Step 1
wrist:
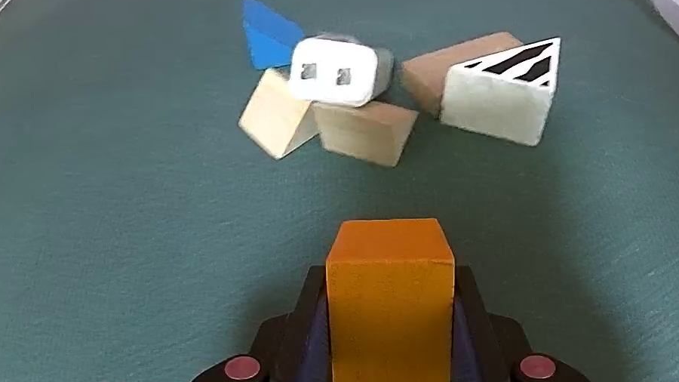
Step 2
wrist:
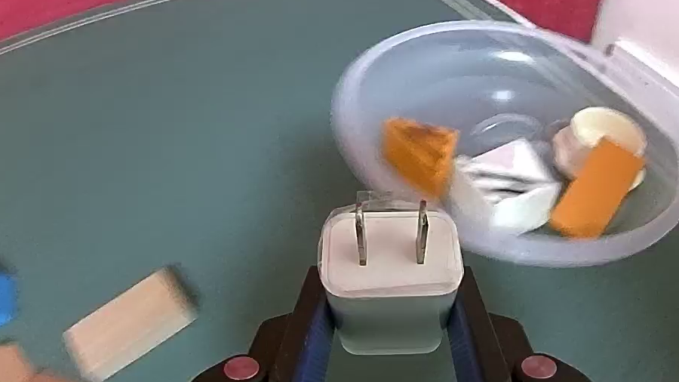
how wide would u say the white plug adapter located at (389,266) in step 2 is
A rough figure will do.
Approximately 3cm
